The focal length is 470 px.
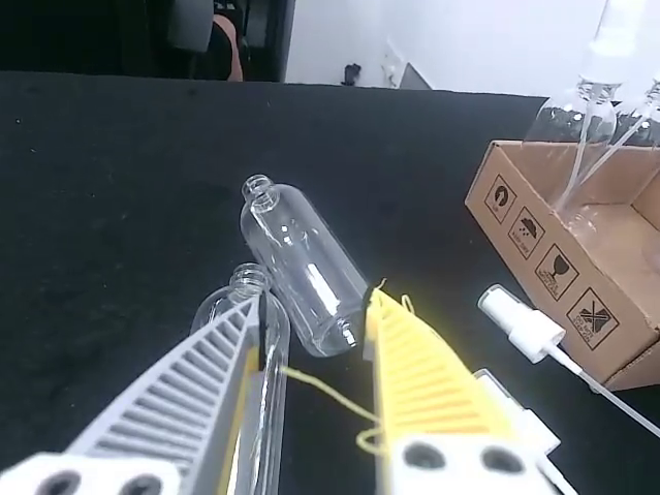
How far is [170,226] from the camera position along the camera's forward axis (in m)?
0.269

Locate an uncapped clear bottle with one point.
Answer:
(250,283)

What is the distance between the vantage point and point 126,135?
318 mm

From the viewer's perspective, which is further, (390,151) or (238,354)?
(390,151)

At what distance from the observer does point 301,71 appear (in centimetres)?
167.6

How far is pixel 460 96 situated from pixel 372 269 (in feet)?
0.867

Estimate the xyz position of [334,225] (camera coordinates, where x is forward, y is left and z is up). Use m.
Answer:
(0.295, -0.003, 0.014)

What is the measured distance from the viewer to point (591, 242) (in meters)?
0.325

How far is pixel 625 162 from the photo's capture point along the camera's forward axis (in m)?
0.325

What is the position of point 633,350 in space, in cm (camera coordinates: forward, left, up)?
(22.0, -13.9, -4.7)

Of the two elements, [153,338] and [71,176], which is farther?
[71,176]

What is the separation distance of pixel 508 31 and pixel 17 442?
110.7cm

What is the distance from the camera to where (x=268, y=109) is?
0.378m

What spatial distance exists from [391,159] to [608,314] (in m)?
0.184

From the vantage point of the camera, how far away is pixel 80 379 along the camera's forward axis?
0.655ft

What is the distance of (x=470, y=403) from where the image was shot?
95 millimetres

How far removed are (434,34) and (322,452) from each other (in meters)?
1.271

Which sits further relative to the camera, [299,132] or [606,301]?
[299,132]
